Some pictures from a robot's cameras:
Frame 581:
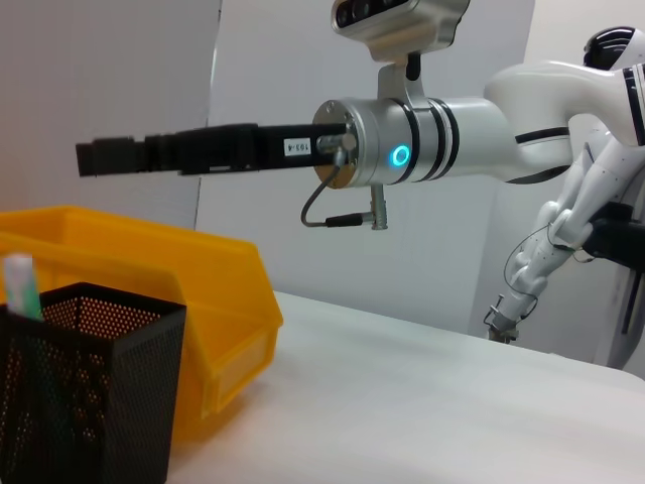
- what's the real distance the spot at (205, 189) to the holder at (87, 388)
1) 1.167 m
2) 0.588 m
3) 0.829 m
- 2
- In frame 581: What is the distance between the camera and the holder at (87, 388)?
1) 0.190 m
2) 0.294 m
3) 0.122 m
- 2
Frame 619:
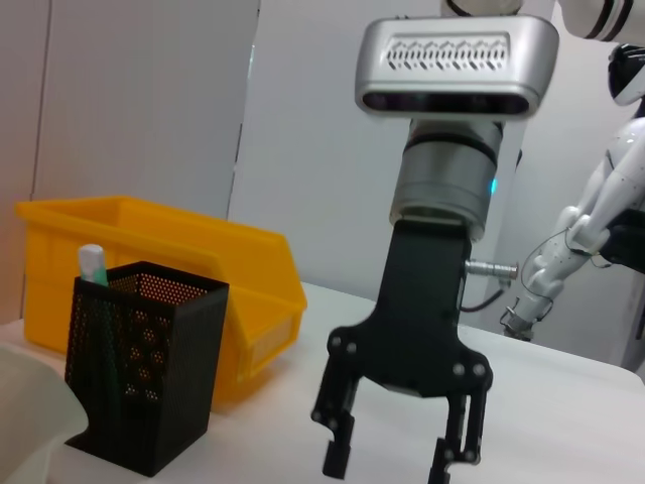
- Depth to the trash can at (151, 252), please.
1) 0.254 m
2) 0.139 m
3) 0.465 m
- 3
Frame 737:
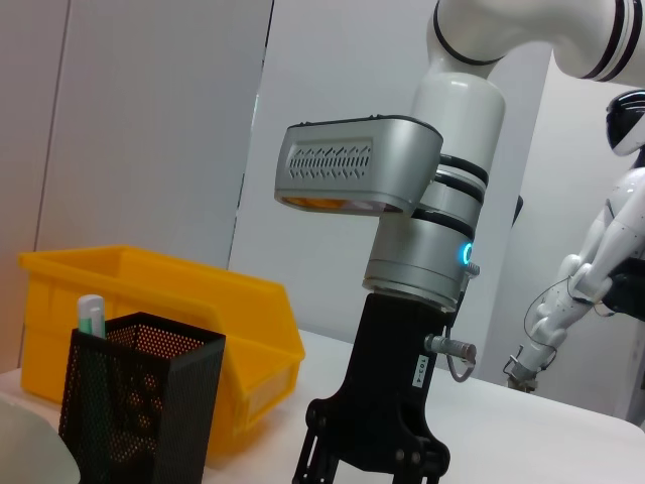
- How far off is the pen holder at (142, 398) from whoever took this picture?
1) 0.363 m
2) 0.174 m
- 1
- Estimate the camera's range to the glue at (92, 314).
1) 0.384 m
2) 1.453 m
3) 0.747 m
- 1
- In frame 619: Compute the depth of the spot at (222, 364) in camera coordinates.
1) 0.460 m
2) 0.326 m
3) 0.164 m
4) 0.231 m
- 1
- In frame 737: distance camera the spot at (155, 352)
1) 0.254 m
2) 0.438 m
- 2
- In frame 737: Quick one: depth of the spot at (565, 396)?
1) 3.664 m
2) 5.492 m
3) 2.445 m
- 3
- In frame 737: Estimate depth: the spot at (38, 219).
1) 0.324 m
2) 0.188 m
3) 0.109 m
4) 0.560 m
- 4
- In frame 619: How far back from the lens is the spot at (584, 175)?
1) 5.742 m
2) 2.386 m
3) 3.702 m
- 2
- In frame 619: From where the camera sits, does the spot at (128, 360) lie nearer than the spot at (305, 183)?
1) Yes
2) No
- 1
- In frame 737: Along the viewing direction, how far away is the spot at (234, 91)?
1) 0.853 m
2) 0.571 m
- 1
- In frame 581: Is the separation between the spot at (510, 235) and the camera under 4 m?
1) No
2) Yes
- 2
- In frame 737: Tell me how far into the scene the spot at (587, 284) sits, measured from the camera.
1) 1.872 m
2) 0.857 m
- 1
